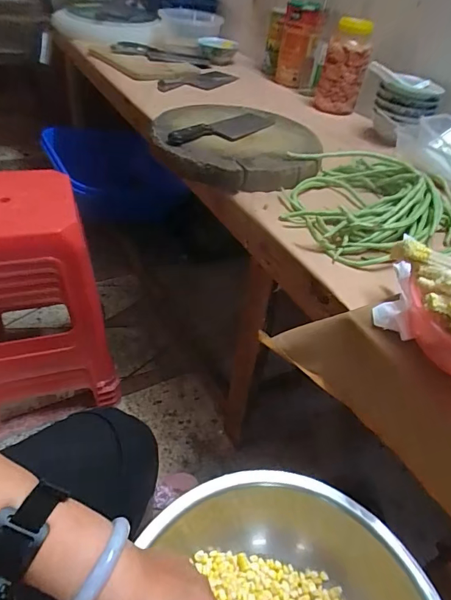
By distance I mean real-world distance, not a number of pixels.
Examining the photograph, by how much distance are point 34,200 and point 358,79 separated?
3.088ft

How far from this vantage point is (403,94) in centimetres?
97.2

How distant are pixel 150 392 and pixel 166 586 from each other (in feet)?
3.199

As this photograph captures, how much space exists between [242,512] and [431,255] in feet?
1.243

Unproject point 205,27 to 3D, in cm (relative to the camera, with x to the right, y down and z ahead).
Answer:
(-7.3, -100.2, 151.3)

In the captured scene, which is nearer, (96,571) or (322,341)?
(96,571)

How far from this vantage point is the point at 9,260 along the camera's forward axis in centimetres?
81.2

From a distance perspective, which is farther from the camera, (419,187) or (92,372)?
(92,372)

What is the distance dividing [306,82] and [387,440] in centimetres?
126.5

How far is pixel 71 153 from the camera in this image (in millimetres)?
1538

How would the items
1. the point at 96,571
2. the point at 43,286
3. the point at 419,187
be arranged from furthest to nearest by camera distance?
1. the point at 43,286
2. the point at 419,187
3. the point at 96,571

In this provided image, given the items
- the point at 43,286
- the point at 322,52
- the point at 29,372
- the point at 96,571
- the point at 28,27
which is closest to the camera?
the point at 96,571

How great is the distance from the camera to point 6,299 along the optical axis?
87.3 cm

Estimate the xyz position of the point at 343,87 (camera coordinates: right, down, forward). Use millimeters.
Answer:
(328, -591, 1145)

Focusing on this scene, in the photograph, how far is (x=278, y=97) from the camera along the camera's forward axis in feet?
4.367

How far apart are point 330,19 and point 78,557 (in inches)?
54.57

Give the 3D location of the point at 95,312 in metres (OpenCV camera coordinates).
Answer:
(-0.310, 0.030, 0.985)

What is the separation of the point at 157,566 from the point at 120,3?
1935 mm

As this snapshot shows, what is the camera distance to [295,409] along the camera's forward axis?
122.1cm

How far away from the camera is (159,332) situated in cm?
139.3

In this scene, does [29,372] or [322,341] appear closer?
[322,341]

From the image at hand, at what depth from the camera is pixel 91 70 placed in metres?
1.314

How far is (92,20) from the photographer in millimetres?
1433
